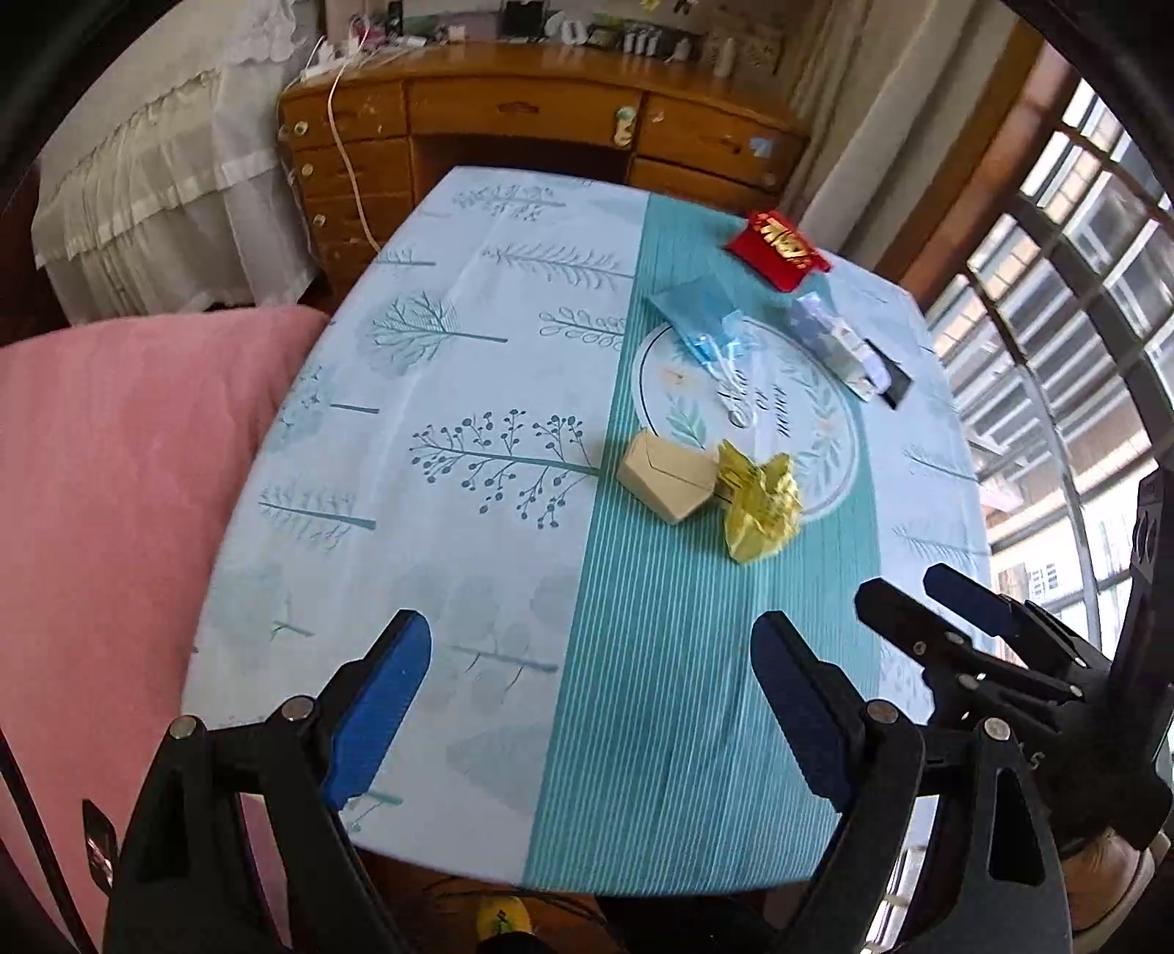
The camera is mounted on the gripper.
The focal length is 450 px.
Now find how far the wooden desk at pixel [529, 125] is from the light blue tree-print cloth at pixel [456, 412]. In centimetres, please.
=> roughly 79.8 cm
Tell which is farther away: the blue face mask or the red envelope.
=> The red envelope is the more distant one.
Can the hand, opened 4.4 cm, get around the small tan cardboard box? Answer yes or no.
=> no
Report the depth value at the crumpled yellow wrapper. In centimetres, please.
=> Depth: 25.0 cm.
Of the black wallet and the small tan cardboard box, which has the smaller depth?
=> the small tan cardboard box
